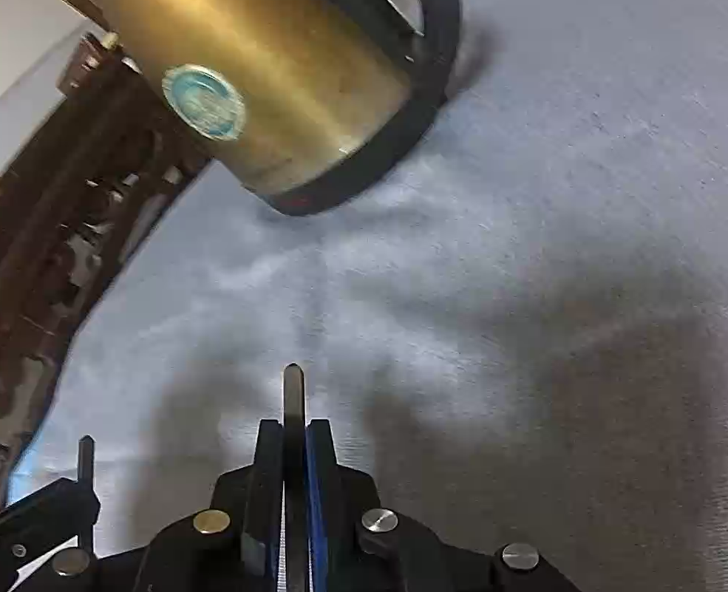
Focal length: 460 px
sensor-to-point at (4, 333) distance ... 412 mm
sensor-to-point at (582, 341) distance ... 142 mm
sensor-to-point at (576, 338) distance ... 143 mm
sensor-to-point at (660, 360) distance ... 121 mm
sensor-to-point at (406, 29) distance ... 225 mm
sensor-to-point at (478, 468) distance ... 140 mm
